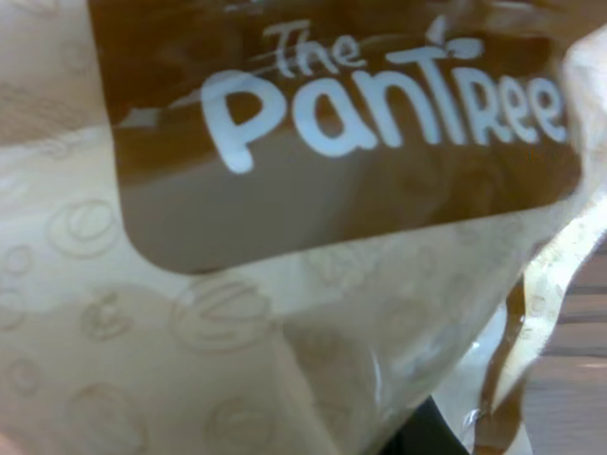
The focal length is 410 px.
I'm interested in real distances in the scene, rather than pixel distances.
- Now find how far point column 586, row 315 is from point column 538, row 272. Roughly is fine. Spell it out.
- three centimetres
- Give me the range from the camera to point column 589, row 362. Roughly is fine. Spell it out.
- thirteen centimetres
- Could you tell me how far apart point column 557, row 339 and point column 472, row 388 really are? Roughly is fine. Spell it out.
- three centimetres
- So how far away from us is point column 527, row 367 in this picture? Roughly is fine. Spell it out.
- twelve centimetres
